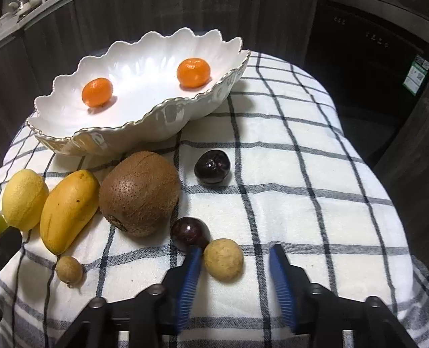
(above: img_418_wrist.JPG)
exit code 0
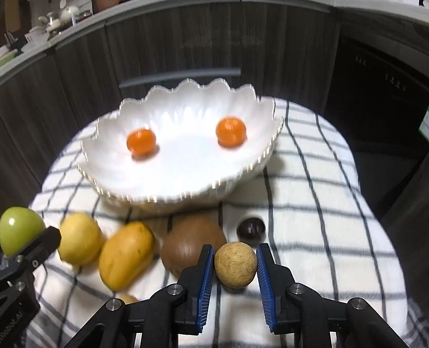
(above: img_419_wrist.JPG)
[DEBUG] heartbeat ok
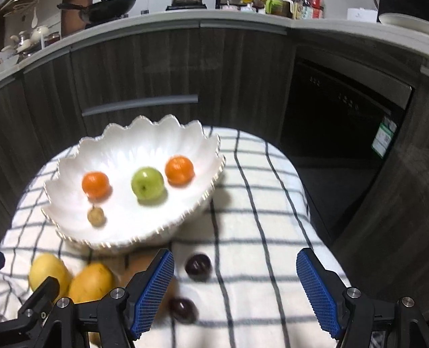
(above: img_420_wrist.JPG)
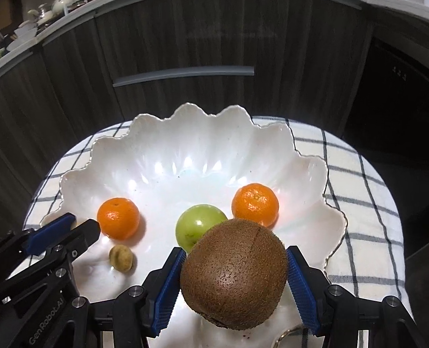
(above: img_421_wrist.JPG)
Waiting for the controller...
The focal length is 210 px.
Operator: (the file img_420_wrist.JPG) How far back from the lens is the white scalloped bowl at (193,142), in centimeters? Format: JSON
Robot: {"estimate_cm": 35.9}
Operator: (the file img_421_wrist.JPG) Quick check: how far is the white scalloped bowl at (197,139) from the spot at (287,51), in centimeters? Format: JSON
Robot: {"estimate_cm": 58.0}
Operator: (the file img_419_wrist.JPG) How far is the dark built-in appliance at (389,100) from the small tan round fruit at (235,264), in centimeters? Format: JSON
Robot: {"estimate_cm": 58.7}
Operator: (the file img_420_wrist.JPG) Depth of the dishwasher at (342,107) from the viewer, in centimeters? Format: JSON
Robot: {"estimate_cm": 47.7}
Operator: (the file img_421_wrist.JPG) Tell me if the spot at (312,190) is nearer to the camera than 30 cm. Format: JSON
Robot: {"estimate": true}
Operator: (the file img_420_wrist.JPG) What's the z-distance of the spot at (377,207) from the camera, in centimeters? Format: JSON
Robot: {"estimate_cm": 36.0}
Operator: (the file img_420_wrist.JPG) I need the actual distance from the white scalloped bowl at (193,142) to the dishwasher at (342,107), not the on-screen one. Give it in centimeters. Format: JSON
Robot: {"estimate_cm": 42.8}
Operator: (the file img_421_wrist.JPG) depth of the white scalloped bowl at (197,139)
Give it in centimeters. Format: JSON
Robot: {"estimate_cm": 26.3}
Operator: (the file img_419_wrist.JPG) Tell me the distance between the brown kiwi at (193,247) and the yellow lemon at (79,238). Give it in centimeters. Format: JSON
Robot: {"estimate_cm": 12.6}
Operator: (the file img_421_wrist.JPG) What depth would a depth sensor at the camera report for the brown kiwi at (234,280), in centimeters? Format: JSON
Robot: {"estimate_cm": 8.0}
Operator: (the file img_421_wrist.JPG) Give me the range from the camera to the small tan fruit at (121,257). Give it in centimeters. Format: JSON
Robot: {"estimate_cm": 17.1}
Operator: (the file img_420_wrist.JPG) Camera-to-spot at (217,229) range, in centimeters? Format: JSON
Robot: {"estimate_cm": 26.9}
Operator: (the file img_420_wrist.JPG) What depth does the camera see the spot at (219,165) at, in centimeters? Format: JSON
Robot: {"estimate_cm": 27.1}
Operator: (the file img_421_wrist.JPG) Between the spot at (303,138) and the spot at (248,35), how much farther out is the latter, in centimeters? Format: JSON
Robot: {"estimate_cm": 28.1}
